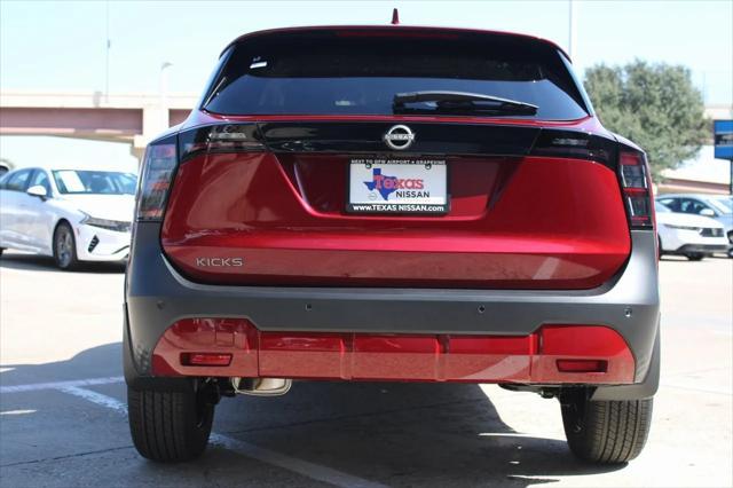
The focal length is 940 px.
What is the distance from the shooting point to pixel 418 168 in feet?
10.8

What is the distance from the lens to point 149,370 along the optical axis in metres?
3.40

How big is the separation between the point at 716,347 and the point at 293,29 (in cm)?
561

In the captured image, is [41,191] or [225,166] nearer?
[225,166]

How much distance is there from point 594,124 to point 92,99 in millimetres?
55253

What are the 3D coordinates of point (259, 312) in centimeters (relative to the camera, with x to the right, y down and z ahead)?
(-37, 23, 322)

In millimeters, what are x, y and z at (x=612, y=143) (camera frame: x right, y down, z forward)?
(882, -360, 3377)

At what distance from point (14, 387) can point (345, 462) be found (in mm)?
2530

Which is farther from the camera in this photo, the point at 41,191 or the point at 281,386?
the point at 41,191

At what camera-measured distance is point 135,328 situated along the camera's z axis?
340cm

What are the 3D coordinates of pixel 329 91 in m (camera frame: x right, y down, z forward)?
(-0.14, -0.57, 3.53)

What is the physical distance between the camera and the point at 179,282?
3.30 metres

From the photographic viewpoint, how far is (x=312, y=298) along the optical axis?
3.20 m

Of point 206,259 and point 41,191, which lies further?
point 41,191

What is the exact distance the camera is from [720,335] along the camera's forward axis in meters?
8.70

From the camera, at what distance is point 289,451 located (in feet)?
14.4

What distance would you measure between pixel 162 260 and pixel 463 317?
3.55ft

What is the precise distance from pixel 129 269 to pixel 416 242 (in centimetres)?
107

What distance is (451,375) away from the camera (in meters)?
3.26

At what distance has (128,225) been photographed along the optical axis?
1328 centimetres

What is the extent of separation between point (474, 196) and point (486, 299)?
1.20 feet
